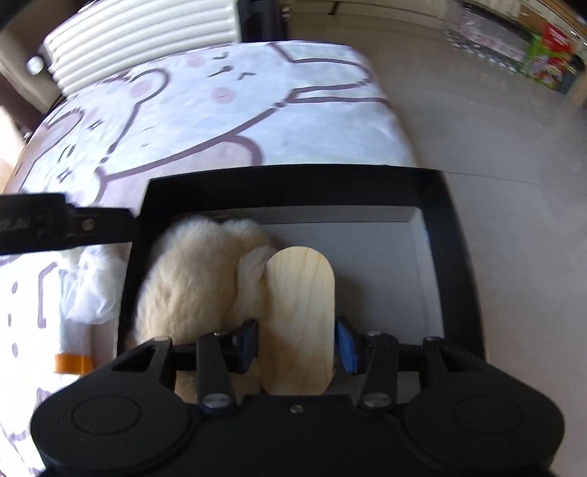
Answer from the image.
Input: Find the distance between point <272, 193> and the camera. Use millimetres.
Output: 182
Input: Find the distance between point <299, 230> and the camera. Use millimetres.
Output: 213
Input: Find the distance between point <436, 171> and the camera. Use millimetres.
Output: 160
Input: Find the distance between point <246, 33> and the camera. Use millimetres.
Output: 351
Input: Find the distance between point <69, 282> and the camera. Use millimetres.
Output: 169
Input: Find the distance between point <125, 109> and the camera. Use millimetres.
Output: 313
